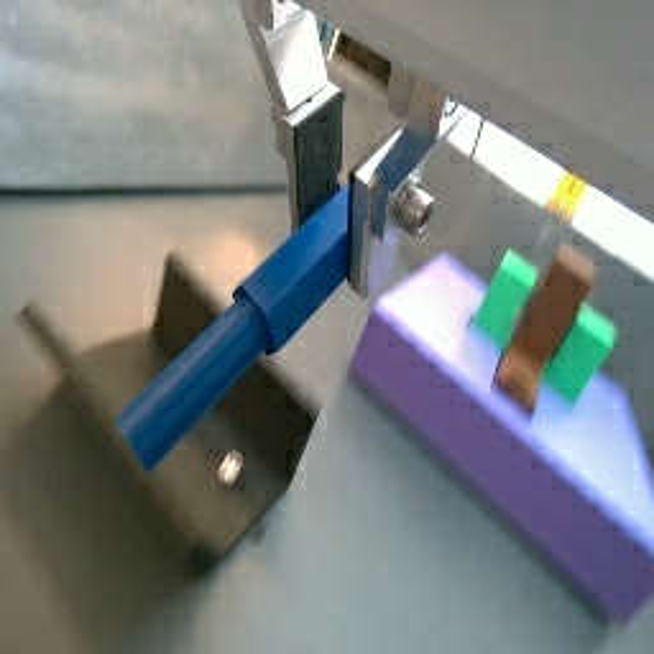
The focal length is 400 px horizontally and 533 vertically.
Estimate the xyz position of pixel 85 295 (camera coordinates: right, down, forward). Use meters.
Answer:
(-0.156, -0.016, 0.263)

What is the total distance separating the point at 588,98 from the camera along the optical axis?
0.170ft

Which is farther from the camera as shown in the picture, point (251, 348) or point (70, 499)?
point (70, 499)

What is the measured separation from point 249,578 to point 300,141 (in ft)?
0.484

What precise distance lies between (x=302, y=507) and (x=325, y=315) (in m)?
0.184

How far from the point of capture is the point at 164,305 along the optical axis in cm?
25.0

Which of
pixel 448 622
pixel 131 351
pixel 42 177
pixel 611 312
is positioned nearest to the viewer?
pixel 448 622

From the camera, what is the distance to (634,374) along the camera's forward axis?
488mm

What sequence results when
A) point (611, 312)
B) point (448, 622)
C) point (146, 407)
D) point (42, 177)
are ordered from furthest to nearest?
point (611, 312) > point (42, 177) > point (448, 622) > point (146, 407)

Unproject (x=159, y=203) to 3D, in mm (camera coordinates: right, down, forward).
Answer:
(-159, -92, 395)

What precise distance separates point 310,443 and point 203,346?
16.3 centimetres

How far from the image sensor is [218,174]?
47.2 centimetres

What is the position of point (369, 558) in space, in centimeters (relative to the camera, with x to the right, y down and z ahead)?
(2.8, 9.7, 22.2)

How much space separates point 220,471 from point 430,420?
6.66 inches

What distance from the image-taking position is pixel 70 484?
0.178 metres

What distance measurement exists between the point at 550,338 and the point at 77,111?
1.405ft

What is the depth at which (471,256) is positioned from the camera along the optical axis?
560 mm

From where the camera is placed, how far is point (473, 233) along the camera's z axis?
1.827ft

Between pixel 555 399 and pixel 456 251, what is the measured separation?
0.259m

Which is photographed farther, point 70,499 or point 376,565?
point 376,565

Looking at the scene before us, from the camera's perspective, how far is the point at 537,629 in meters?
0.240

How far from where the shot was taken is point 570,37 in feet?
0.168

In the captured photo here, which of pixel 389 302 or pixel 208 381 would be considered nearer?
pixel 208 381
